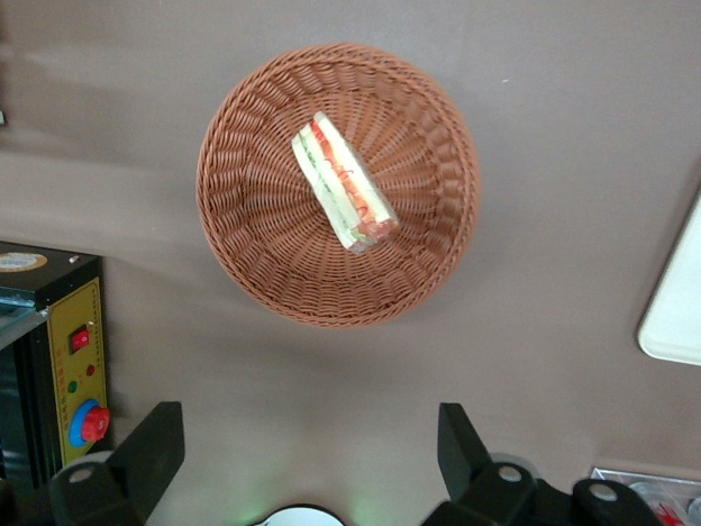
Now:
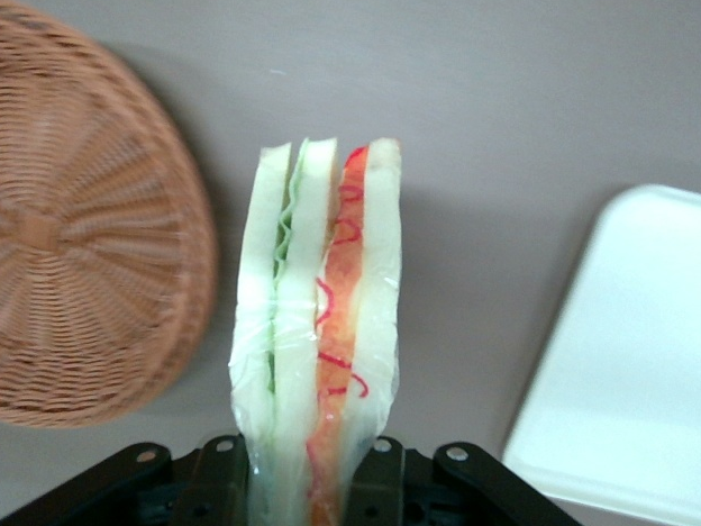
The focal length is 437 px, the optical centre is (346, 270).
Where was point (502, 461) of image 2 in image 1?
[637, 341]
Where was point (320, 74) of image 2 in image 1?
[534, 82]
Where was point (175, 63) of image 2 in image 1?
[439, 78]
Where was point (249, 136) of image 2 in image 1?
[483, 124]
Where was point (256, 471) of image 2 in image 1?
moved
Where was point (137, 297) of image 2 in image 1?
[398, 237]
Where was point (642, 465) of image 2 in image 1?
out of view
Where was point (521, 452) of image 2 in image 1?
[650, 332]
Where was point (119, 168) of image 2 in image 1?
[398, 149]
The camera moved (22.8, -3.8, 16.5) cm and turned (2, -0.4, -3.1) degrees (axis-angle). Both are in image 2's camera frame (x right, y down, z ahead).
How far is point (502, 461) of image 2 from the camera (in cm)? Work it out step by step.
In image 1: (637, 341)
Lens distortion: small
With the camera's turn undone = (637, 341) rotated by (-2, 0.4, 3.1) degrees = (639, 373)
Shift in x = 639 - 502 = 137 px
Pixels from centre = 639 - 346 = 293 px
Depth = (focal length · move right - pixels from centre · move ahead) / shift = (437 · 22.8 - 293 · 16.5) / 137 = (9963.6 - 4834.5) / 137 = 5129.1 / 137 = 37.4 cm
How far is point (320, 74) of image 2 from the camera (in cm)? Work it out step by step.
In image 1: (534, 82)
Lens distortion: small
With the camera's turn undone = (534, 82) rotated by (-2, 0.4, 3.1) degrees = (544, 110)
Shift in x = 544 - 320 = 224 px
Pixels from centre = 544 - 346 = 198 px
Depth = (focal length · move right - pixels from centre · move ahead) / shift = (437 · 22.8 - 198 · 16.5) / 224 = (9963.6 - 3267) / 224 = 6696.6 / 224 = 29.9 cm
